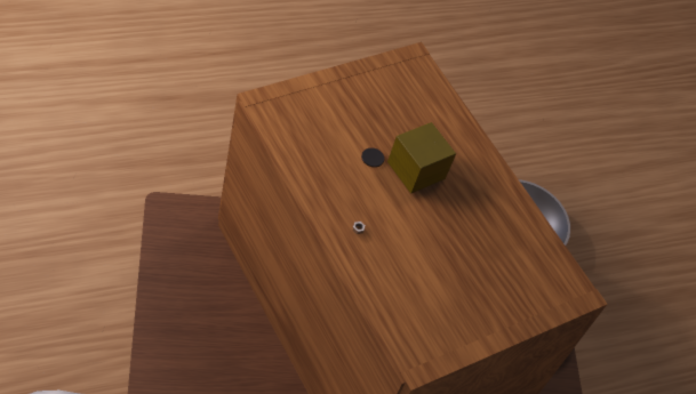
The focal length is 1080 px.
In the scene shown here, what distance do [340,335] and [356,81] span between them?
0.254 meters

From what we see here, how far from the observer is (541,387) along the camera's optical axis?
109.0 cm

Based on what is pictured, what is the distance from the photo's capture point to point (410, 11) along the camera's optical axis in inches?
56.42

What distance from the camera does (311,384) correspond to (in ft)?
3.511

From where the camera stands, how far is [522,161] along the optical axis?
51.90 inches

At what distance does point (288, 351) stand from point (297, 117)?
24.9cm

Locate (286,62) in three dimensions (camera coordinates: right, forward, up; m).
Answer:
(-0.077, 1.341, 0.168)

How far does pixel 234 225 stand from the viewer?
1132mm

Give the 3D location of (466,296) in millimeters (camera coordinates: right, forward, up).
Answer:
(103, 935, -86)

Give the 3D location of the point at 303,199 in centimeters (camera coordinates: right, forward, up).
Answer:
(-4.0, 96.2, -0.2)

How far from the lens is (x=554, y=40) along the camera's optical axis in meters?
1.453

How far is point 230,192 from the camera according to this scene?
3.649ft

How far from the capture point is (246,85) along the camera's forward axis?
51.46 inches

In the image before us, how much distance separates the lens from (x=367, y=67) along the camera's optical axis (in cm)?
106.8
